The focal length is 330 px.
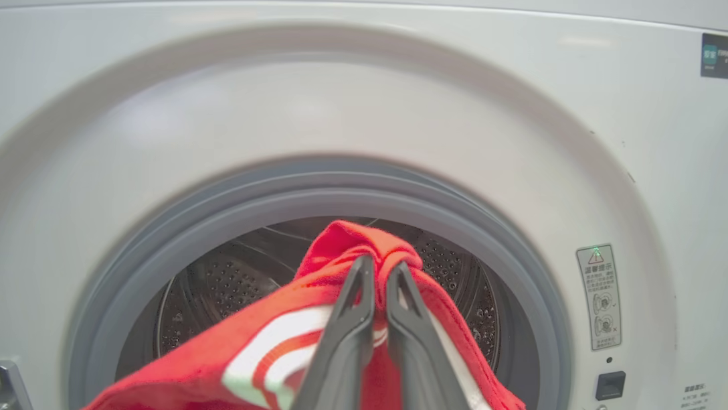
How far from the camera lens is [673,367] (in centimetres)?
19.2

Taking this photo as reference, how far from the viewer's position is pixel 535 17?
0.148 meters

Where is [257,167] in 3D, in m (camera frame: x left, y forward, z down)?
(0.053, 0.167, -0.018)

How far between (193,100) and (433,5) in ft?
0.395

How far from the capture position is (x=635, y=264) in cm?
18.7

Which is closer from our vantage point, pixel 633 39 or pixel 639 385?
pixel 633 39

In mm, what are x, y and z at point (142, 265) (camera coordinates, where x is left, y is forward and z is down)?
(111, 169, 31)

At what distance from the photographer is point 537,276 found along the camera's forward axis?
0.182 m

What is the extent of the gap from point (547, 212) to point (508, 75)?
0.079 meters

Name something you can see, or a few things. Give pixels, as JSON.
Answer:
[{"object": "drum", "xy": [225, 286]}]

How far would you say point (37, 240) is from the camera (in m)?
0.163

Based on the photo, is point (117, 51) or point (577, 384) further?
point (577, 384)

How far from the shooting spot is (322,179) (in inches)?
6.61

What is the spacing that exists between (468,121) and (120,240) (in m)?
0.184

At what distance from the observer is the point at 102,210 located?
6.45 inches

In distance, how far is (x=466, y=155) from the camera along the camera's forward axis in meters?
0.168

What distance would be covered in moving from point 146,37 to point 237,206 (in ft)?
0.277
